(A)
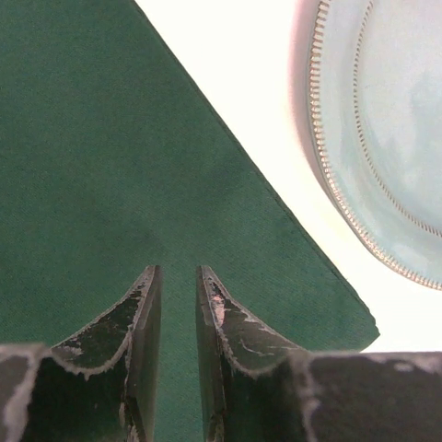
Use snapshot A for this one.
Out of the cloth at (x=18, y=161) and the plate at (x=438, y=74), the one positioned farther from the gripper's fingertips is the plate.
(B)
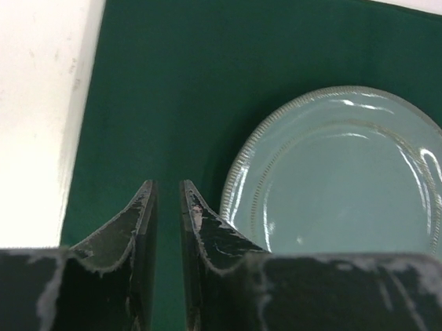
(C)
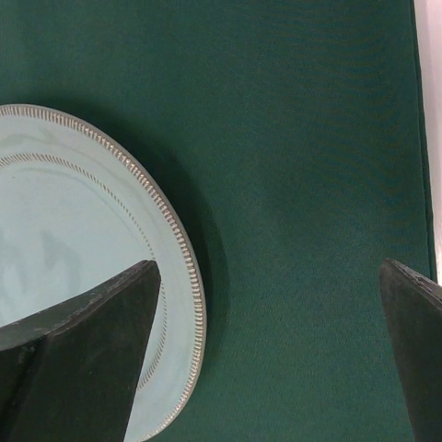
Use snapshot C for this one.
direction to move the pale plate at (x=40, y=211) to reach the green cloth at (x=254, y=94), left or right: right
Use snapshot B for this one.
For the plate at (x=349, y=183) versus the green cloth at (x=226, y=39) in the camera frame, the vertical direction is down.
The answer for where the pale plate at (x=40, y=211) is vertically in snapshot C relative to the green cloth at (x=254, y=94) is down.
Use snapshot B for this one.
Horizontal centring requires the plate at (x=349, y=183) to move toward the left.
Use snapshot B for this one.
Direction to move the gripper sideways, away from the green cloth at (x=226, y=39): left.
